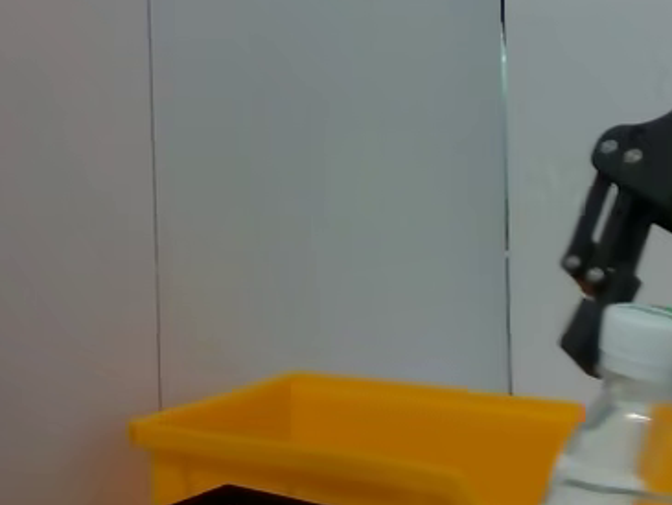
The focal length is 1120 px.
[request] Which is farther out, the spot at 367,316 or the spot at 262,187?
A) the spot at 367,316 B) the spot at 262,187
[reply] A
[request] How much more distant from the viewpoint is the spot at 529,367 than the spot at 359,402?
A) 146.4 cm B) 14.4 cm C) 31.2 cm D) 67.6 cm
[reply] C
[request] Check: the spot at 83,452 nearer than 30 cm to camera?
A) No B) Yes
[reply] A
